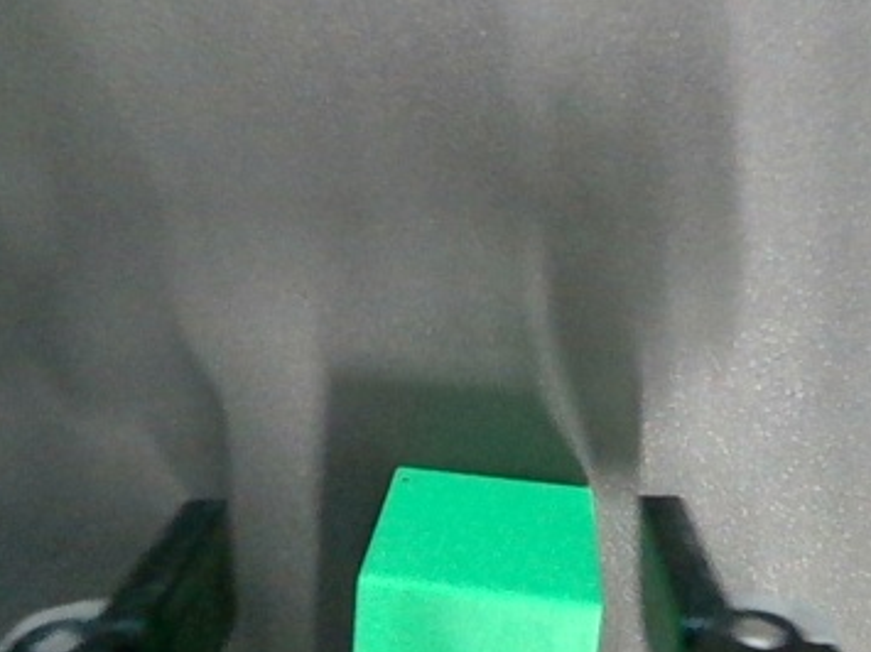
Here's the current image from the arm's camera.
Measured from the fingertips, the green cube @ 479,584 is 4.0 cm away.
